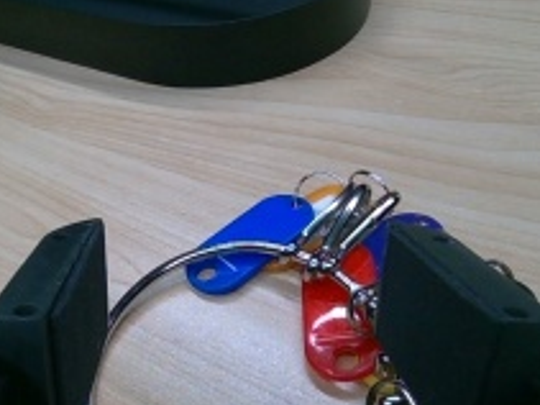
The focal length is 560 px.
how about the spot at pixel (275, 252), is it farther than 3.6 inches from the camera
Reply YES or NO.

YES.

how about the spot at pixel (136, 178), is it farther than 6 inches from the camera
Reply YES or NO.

YES.

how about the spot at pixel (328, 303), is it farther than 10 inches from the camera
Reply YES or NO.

NO.

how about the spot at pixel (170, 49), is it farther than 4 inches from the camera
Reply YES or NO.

YES.

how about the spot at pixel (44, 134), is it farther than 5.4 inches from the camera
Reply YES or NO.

YES.

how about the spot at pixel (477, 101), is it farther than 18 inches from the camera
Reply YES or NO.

NO.

